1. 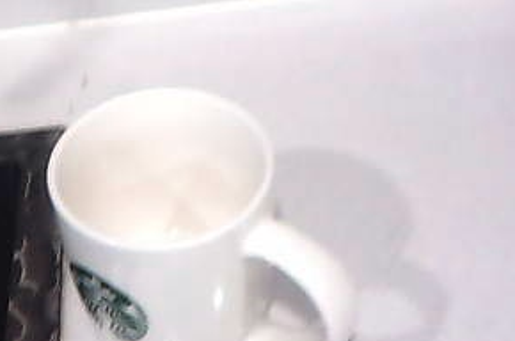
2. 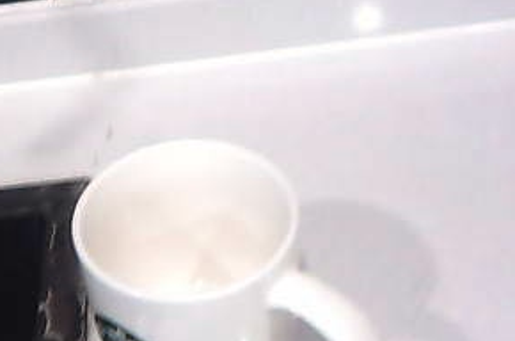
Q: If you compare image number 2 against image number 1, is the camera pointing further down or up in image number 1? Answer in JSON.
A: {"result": "down"}
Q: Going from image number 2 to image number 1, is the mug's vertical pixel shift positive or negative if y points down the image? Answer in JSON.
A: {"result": "negative"}
